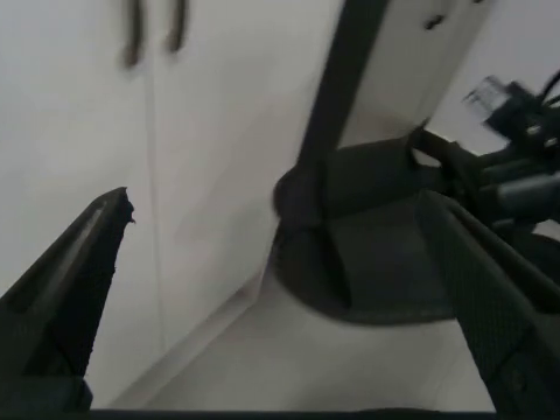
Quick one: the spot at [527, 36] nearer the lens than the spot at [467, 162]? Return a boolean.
false

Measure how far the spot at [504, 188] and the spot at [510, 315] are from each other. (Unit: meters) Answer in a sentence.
The segment joining the spot at [504, 188] and the spot at [510, 315] has a length of 0.259 metres.

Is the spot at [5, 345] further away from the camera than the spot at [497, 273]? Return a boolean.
false

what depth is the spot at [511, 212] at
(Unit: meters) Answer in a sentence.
Relative to the camera, the spot at [511, 212] sits at a depth of 0.314 metres.

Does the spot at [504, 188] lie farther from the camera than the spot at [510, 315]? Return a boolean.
true

